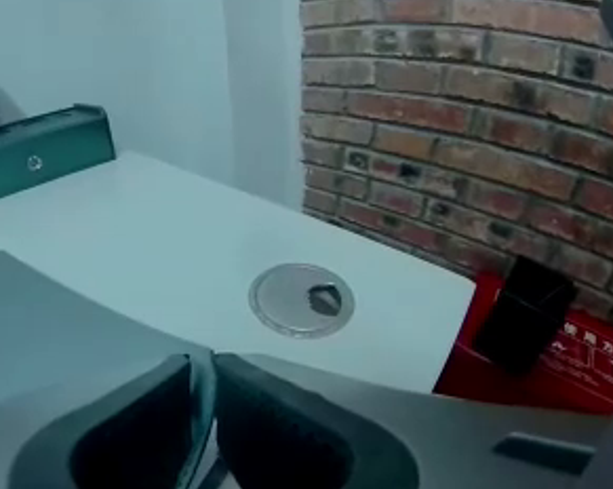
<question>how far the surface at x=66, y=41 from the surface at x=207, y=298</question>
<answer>49.7 cm</answer>
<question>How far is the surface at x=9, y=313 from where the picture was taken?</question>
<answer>13.9 cm</answer>
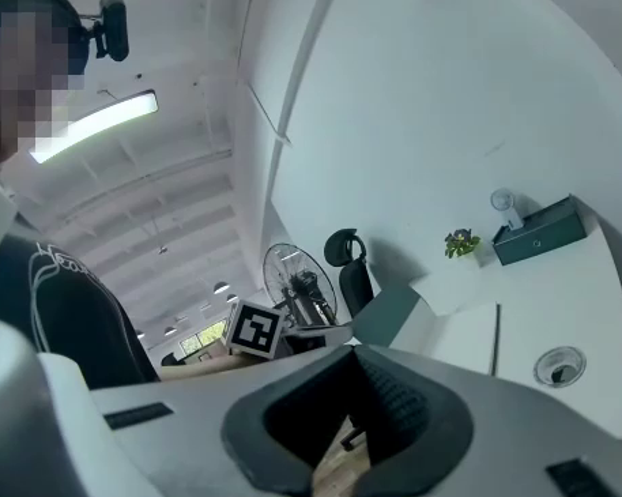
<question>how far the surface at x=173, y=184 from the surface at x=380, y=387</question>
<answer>408.0 cm</answer>
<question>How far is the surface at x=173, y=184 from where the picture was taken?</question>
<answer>321.2 cm</answer>
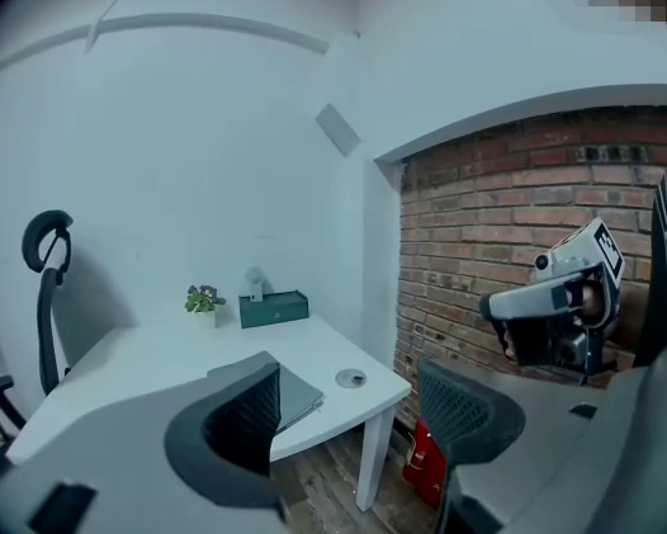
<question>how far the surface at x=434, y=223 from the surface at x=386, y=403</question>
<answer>63.9 cm</answer>
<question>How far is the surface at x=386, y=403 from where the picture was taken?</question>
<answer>29.9 cm</answer>
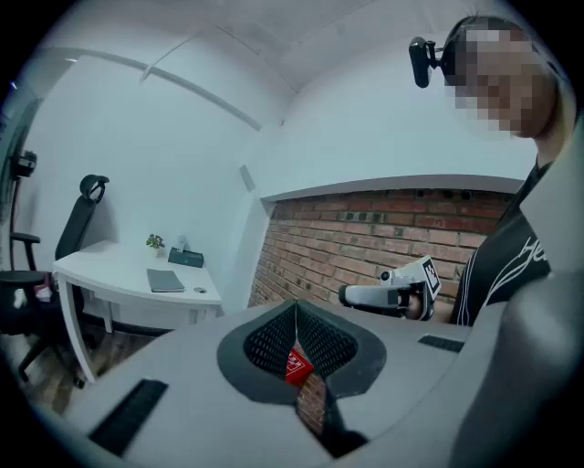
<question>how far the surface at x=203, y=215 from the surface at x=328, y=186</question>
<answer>93.0 cm</answer>
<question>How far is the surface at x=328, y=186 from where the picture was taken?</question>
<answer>64.6 cm</answer>
